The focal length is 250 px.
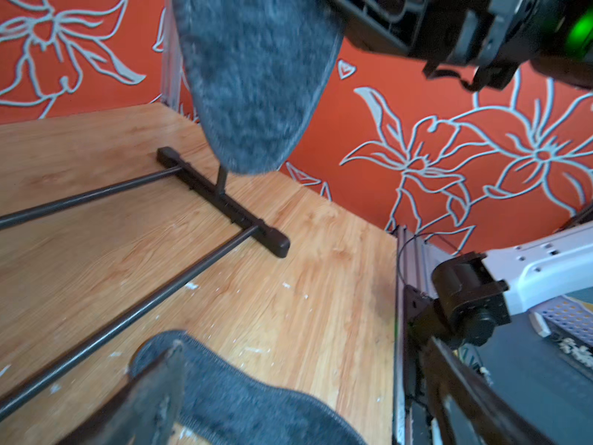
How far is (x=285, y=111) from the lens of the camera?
139mm

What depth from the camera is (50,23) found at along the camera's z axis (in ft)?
1.378

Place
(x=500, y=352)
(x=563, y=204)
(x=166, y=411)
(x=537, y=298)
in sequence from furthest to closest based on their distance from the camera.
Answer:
1. (x=563, y=204)
2. (x=500, y=352)
3. (x=537, y=298)
4. (x=166, y=411)

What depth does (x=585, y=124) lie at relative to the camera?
1.479ft

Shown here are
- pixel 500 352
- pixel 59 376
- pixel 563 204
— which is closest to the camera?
pixel 59 376

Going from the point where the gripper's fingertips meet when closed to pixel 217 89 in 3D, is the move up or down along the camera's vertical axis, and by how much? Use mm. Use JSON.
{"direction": "up", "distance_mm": 108}

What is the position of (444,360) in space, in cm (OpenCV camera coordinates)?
(4.6, 4.0, 7.9)

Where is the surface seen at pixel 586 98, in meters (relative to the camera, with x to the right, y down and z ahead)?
(0.512, -0.205, 0.434)

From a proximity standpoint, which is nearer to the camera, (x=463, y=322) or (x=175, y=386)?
(x=175, y=386)

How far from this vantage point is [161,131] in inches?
22.14

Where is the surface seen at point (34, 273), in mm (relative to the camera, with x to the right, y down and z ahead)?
(-282, 51, 268)

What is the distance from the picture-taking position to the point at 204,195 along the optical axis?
0.450 meters

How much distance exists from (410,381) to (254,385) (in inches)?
8.35

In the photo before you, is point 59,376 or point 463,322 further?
point 463,322

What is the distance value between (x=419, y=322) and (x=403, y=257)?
0.182 meters

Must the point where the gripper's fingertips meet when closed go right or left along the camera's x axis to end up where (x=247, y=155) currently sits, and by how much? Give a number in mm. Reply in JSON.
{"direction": "left", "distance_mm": 28}

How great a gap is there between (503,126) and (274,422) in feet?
2.016

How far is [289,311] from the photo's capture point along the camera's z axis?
351mm

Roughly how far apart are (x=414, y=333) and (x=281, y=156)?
0.365 metres

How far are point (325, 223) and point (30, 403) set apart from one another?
0.454 m

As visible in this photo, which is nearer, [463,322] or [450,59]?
[450,59]

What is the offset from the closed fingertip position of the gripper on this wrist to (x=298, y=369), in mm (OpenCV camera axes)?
(3, 114, 203)

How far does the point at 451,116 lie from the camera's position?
0.515 m

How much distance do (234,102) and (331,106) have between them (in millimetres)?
519

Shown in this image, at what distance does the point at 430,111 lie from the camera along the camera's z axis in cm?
52.3

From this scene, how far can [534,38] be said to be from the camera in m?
0.124

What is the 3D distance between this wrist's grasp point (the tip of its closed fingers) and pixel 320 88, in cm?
12.8
